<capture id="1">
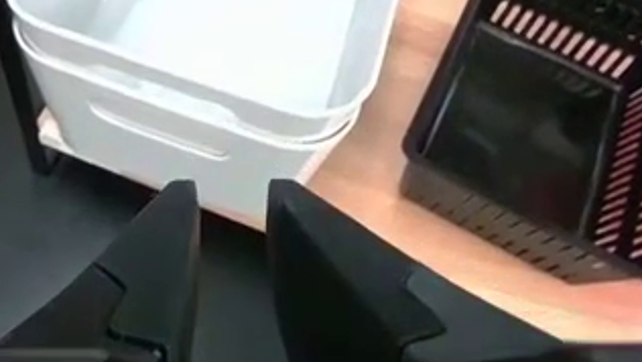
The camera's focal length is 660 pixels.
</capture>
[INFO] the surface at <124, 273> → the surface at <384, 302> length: 0.03 m
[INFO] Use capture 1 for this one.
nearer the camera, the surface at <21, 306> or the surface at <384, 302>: The surface at <384, 302>
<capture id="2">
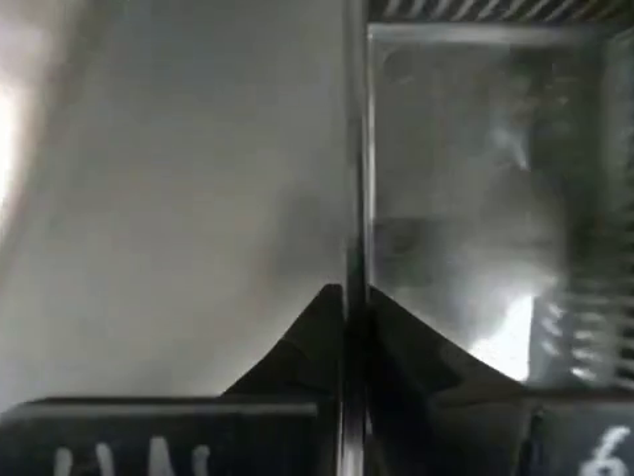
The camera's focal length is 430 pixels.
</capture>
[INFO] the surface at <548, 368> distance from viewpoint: 0.17 m
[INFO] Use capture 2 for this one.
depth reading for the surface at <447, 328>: 0.17 m
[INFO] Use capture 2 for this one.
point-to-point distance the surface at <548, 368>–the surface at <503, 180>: 0.08 m
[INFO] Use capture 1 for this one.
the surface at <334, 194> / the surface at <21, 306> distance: 0.16 m
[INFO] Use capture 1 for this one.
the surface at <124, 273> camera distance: 0.07 m
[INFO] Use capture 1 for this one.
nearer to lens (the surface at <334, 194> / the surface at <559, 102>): The surface at <334, 194>
